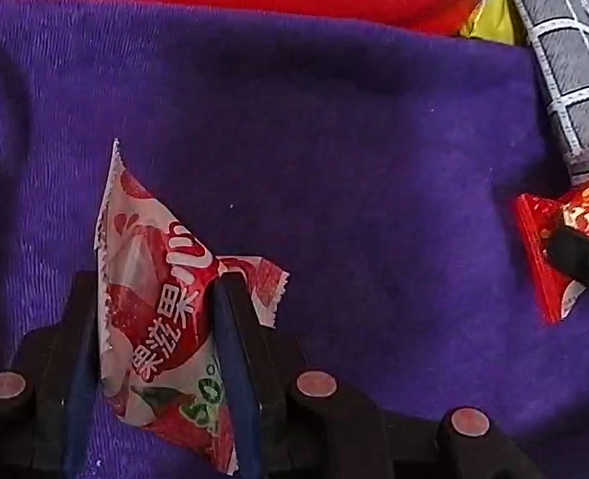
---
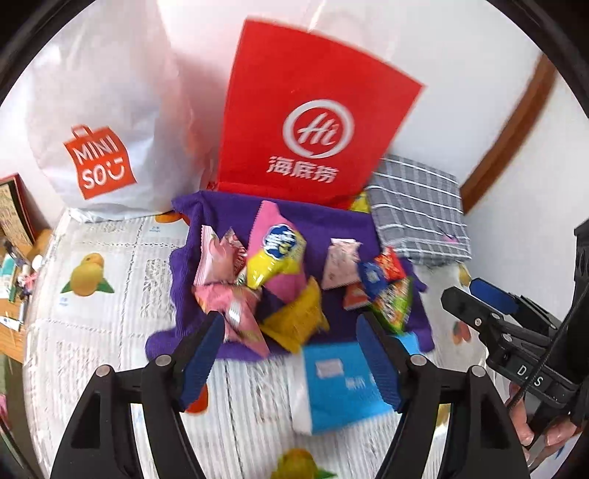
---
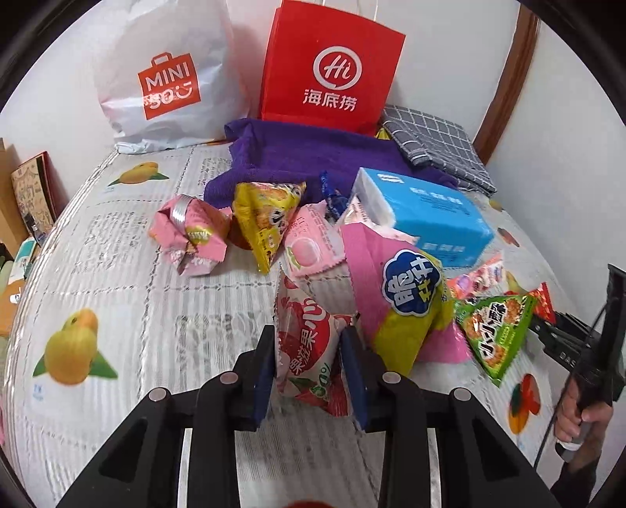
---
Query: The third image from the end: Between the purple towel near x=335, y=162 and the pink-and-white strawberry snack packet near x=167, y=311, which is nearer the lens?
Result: pink-and-white strawberry snack packet
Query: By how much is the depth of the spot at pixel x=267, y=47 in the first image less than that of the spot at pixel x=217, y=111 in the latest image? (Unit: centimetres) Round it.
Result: 10
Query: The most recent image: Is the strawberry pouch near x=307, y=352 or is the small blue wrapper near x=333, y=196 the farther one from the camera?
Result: small blue wrapper
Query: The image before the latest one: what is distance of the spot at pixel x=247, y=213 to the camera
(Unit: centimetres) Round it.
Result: 32
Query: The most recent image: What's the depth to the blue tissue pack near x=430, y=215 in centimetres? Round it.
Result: 19
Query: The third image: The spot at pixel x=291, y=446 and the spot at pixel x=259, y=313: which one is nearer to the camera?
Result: spot at pixel x=291, y=446
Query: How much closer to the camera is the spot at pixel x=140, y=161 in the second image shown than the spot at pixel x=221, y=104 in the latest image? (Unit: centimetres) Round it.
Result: 9
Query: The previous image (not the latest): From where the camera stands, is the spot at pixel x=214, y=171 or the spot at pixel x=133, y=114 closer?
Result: spot at pixel x=133, y=114
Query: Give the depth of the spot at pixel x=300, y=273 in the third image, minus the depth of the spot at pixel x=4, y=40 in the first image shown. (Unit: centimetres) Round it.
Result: 5
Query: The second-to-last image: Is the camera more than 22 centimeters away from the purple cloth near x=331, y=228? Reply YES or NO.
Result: YES
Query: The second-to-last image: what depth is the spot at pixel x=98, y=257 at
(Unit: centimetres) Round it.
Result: 22
